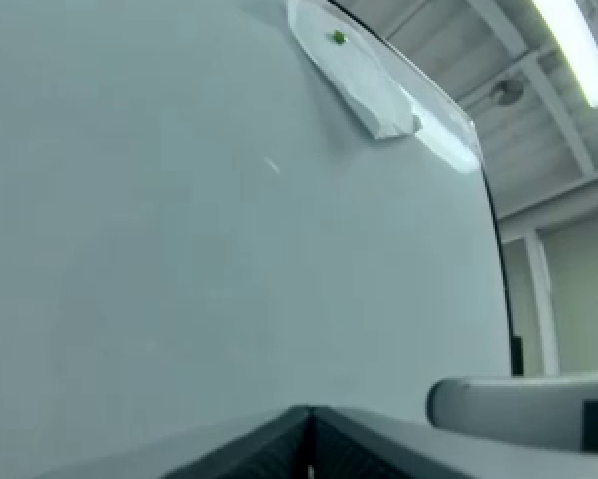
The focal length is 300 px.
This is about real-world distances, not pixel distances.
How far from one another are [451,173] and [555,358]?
2.480 meters

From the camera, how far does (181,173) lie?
224mm

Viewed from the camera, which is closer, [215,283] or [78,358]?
[78,358]

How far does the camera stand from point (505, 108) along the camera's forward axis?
171.4cm

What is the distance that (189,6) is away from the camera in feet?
1.003

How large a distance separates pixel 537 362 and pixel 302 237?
274.6 centimetres

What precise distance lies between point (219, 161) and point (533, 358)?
9.337 ft

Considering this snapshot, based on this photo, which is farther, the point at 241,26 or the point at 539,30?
the point at 539,30

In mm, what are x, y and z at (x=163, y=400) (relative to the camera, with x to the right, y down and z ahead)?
(-83, 97, 158)

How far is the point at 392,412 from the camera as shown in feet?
0.797

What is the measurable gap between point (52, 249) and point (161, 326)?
8.5cm

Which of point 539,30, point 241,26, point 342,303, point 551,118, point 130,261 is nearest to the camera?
point 130,261

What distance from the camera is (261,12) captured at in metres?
0.378

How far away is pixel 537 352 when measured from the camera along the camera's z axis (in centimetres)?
197.2

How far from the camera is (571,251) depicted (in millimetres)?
2068

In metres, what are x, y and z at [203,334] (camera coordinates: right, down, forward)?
(-0.064, 0.063, 0.188)

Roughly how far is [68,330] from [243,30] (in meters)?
0.377

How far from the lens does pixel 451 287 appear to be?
0.376 metres

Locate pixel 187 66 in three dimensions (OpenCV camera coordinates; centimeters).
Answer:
(-10.9, -17.3, 26.9)

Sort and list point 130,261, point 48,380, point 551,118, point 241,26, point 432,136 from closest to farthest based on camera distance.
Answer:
point 48,380
point 130,261
point 241,26
point 432,136
point 551,118

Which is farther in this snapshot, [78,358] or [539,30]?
[539,30]

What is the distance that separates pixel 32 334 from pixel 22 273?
0.038m

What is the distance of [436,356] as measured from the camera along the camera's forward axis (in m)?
0.304
